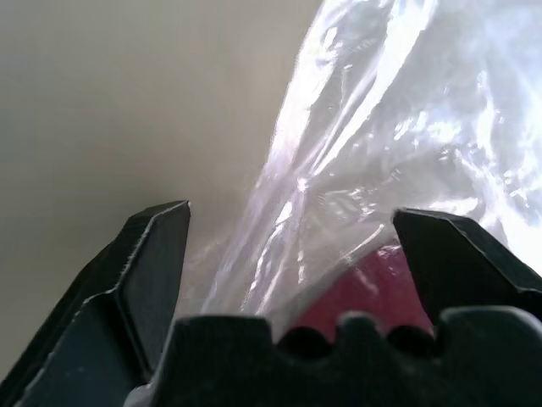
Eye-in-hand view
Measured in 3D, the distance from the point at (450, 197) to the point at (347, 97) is 61 mm.
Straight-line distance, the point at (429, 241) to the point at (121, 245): 71 mm.
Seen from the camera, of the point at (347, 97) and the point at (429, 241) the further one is the point at (347, 97).
